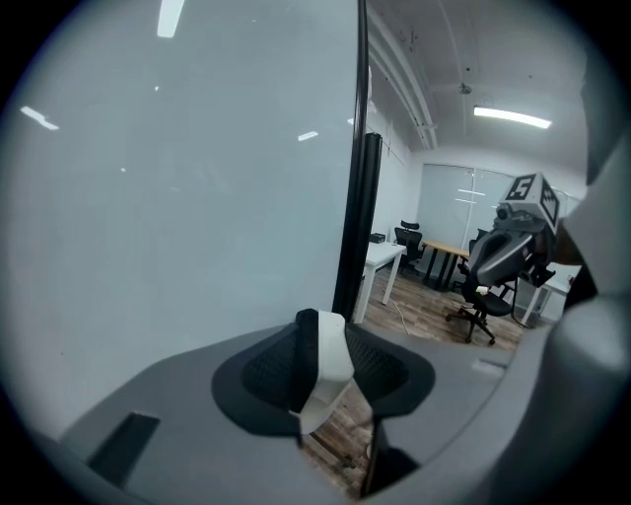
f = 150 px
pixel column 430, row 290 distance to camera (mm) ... 2160
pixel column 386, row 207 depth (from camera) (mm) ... 2243
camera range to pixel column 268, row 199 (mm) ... 84
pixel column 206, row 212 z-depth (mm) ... 62
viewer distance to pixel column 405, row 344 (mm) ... 62
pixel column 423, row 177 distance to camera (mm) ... 2608
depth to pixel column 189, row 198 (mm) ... 54
